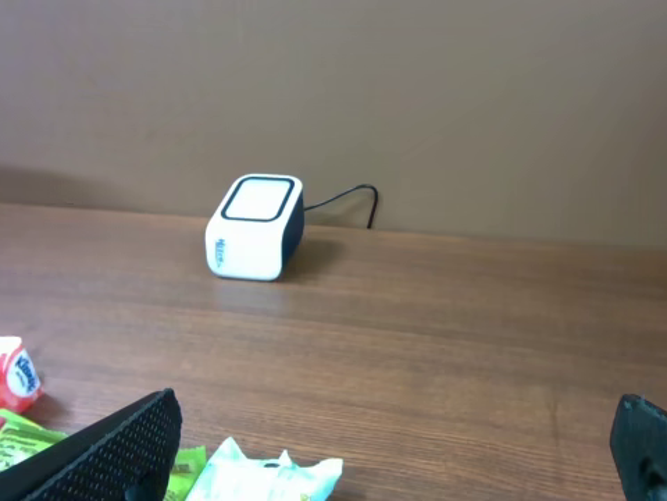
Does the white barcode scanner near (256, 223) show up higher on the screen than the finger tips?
Yes.

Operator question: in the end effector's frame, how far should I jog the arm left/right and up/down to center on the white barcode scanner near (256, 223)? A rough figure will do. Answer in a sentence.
Move the gripper 16 centimetres to the left and 11 centimetres down.

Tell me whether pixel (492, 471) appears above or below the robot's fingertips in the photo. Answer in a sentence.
Pixel (492, 471) appears below the robot's fingertips in the photo.

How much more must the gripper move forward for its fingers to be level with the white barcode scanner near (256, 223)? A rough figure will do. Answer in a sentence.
Measured along the approach axis, the fingertips are short of the white barcode scanner near (256, 223) by 39 centimetres.

